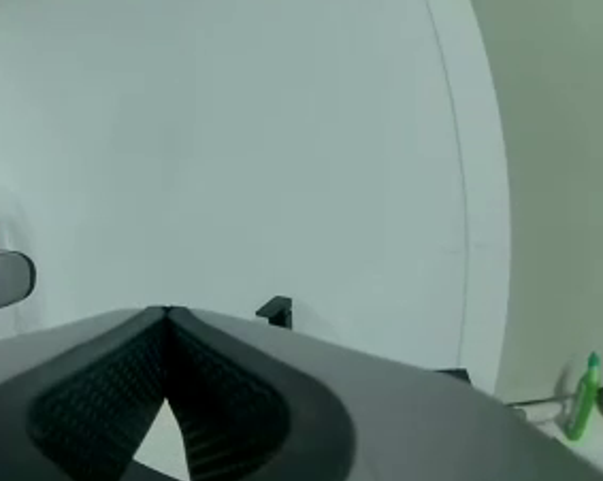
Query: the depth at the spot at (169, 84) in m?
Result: That's 0.755 m.
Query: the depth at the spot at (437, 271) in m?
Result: That's 0.757 m.
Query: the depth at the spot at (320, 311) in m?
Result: That's 0.825 m.
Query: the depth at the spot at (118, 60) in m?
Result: That's 0.761 m.
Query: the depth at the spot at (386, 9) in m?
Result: That's 0.638 m.
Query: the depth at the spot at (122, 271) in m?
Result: That's 0.920 m.
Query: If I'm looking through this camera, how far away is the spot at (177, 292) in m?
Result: That's 0.894 m.
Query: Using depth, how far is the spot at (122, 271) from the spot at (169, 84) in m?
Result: It's about 0.604 m.
